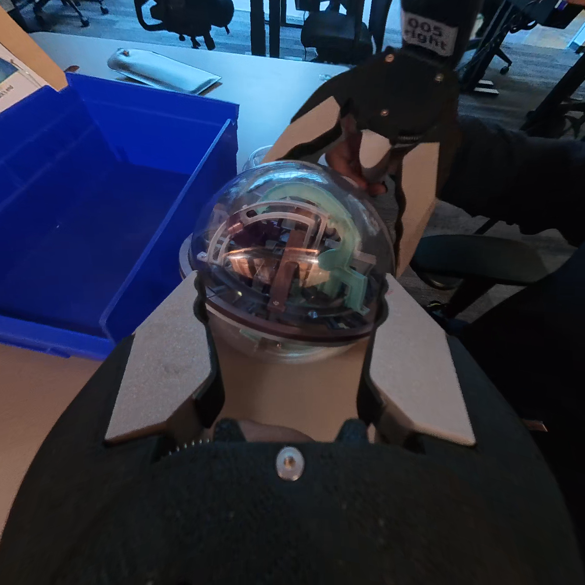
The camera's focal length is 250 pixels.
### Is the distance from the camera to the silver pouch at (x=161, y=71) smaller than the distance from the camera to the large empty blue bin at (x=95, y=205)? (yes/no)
no

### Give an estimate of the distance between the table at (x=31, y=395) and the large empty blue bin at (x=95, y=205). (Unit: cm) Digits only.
23.6

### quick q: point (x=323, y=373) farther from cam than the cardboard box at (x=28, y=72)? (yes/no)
no

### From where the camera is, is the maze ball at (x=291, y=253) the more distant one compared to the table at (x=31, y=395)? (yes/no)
no

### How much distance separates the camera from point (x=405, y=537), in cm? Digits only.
4.1

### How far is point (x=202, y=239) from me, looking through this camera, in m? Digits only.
0.143

